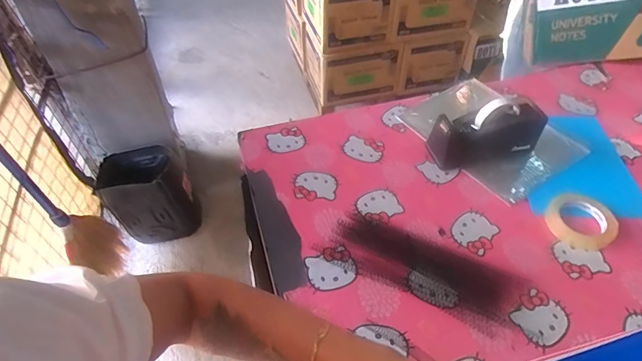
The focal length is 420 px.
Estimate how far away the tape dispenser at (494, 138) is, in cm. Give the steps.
Endpoints: (426, 145), (547, 116)
Real span: about 23.3 cm
Apparent span = sqrt((547 - 426)^2 + (145 - 116)^2) = 124 px
Distance from the camera = focal length * real span / apparent span = 420 * 23.3 / 124 = 78.9 cm
